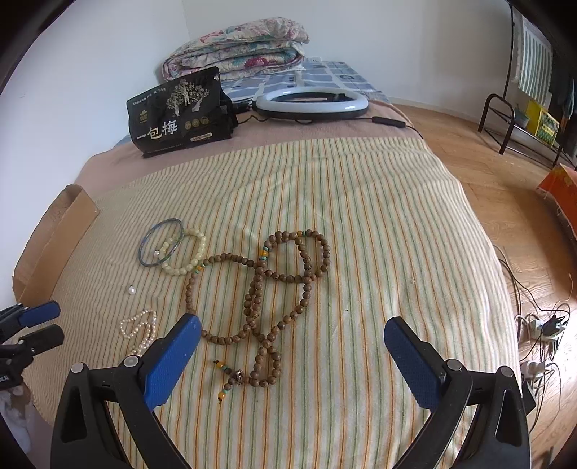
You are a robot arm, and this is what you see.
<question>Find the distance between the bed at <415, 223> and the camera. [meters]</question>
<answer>0.213 meters.</answer>
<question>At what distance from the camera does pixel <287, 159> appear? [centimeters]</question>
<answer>29.6 centimeters.</answer>
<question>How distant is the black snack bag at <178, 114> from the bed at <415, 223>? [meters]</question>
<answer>0.443 meters.</answer>
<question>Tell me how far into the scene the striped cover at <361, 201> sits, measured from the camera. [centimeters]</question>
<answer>23.6 centimeters.</answer>
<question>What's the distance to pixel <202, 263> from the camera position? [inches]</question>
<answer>8.2 inches.</answer>
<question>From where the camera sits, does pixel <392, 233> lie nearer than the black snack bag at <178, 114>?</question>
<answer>Yes.</answer>
